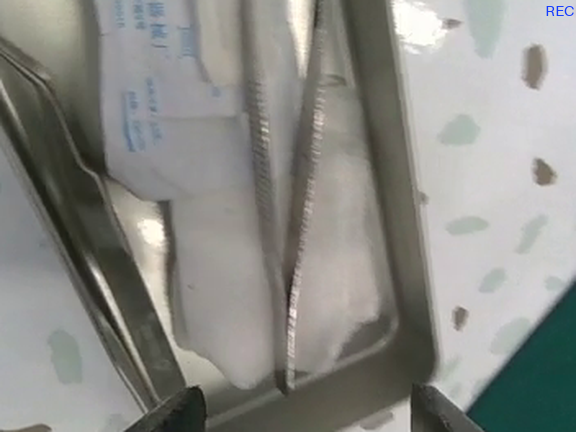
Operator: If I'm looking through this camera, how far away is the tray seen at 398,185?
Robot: ~18.9 cm
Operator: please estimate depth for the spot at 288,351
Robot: ~18.3 cm
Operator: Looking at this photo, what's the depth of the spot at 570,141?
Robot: ~21.6 cm
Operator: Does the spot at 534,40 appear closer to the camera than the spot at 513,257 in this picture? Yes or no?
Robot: yes
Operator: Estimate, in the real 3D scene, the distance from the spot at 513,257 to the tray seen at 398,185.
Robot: ~6.7 cm
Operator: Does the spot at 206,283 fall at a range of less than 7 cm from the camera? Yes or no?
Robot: no
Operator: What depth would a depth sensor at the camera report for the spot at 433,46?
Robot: ~18.5 cm
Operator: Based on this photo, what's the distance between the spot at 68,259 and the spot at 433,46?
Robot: ~11.6 cm
